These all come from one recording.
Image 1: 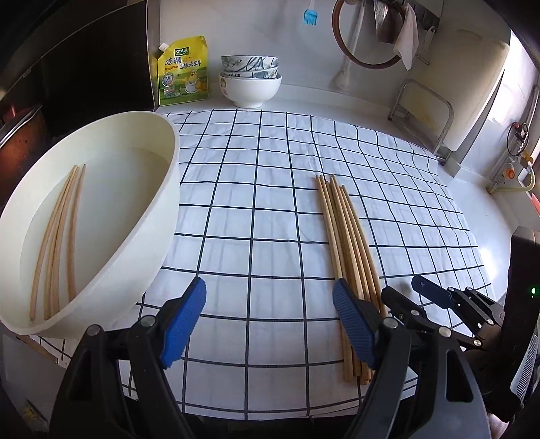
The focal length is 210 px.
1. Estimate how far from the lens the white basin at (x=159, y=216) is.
approx. 12.3 cm
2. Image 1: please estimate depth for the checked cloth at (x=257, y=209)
approx. 22.2 cm
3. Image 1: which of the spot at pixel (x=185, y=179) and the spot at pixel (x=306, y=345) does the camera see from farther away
the spot at pixel (x=185, y=179)
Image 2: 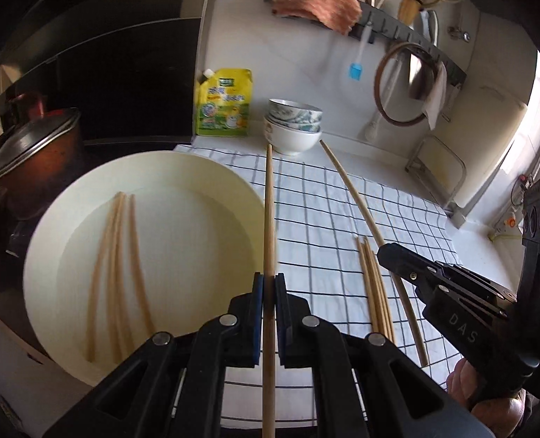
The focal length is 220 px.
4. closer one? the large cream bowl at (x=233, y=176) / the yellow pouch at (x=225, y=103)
the large cream bowl
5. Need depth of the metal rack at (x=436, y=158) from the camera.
approx. 47.3 cm
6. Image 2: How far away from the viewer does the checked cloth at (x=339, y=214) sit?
approx. 36.4 cm
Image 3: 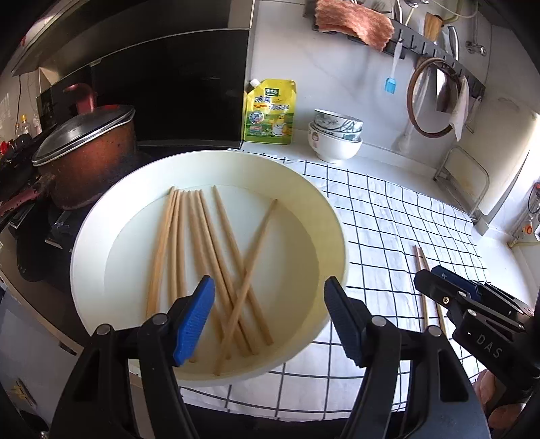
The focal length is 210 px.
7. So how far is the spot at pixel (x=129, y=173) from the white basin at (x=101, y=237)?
approx. 9.2 cm
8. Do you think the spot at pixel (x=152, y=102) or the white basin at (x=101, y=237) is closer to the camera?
the white basin at (x=101, y=237)
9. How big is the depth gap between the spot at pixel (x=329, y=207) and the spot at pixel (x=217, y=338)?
approx. 6.0 cm
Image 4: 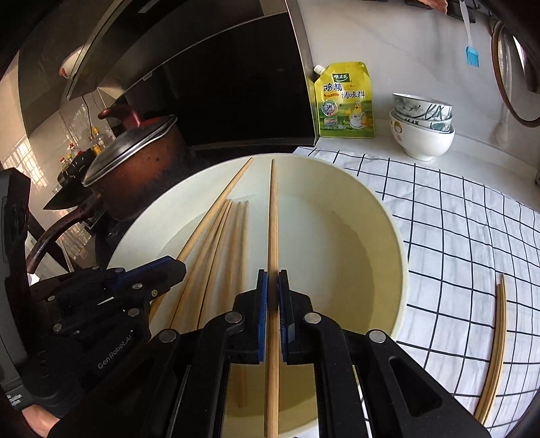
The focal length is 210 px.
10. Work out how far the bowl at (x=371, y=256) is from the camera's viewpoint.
approx. 17.7 cm
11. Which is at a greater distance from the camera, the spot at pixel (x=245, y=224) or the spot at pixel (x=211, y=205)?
the spot at pixel (x=211, y=205)
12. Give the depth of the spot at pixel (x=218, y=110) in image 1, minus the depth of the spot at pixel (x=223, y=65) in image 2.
-6.2 cm
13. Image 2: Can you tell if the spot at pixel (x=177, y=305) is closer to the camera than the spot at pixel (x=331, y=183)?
yes
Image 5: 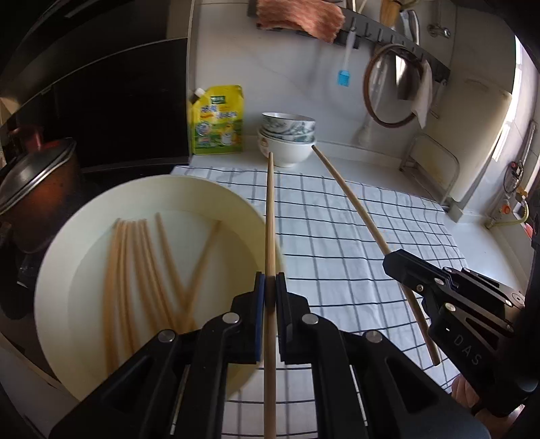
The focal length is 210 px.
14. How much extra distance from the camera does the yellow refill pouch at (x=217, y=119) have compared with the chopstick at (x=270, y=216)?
approx. 28.5 cm
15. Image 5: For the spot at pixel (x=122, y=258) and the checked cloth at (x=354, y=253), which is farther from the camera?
the checked cloth at (x=354, y=253)
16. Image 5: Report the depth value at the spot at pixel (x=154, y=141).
approx. 39.5 cm
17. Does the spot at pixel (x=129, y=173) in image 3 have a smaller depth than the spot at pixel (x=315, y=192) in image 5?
yes
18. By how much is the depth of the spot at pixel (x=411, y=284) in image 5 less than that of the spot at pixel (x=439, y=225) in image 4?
9.0 cm
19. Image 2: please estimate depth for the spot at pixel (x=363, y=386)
approx. 5.4 cm
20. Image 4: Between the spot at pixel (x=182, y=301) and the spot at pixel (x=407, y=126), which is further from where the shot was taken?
the spot at pixel (x=407, y=126)
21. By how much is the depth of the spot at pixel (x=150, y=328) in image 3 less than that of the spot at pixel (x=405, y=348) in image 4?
6.9 cm
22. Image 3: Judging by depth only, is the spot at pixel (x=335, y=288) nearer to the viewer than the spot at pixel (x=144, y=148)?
yes
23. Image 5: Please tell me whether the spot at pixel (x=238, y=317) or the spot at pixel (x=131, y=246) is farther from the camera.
the spot at pixel (x=131, y=246)
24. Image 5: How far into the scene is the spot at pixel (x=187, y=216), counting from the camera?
approx. 27.7 cm
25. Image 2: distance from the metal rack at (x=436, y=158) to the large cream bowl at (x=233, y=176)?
approx. 59.3 cm
